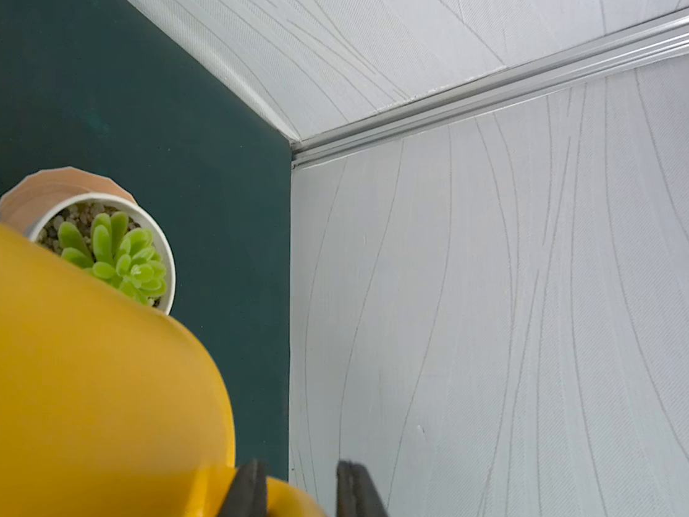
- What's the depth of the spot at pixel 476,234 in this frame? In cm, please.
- approximately 54.7 centimeters
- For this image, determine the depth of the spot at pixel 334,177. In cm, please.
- approximately 66.5 centimeters
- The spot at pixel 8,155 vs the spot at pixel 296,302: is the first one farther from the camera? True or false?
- false
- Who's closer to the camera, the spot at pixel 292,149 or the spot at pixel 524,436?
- the spot at pixel 524,436
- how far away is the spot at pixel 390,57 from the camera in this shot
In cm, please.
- approximately 50.9 centimeters
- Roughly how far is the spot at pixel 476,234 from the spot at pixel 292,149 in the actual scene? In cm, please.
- approximately 29.6 centimeters
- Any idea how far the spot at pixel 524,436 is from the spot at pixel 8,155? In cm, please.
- approximately 53.4 centimeters
